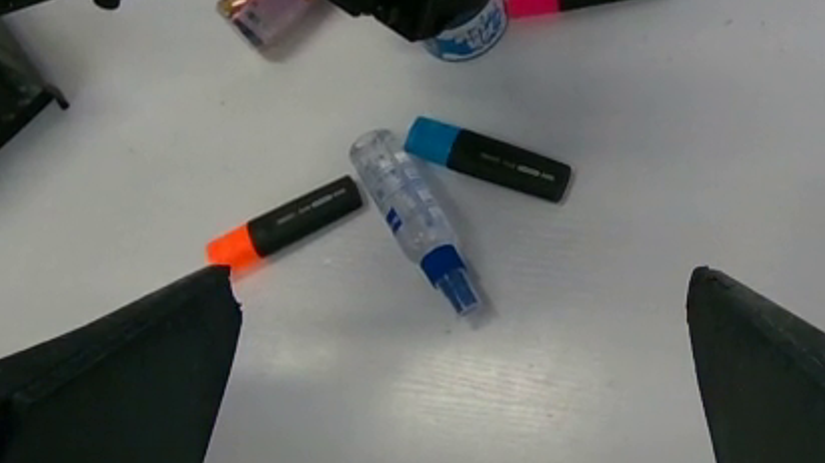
> how far left or right do the fingers have to go to be in line with the orange-capped marker at (281,219)
Left by 12.7 cm.
> What's the approach distance from the fingertips to the blue-capped marker at (489,161)?
23.2 cm.
> How much left-right adjustment before the fingers are lined up with the blue-capped marker at (489,161)?
Right by 0.4 cm.
> Would the gripper still be short of the orange-capped marker at (281,219) after advancing 30 cm in the direction it points? (yes/no)
No.
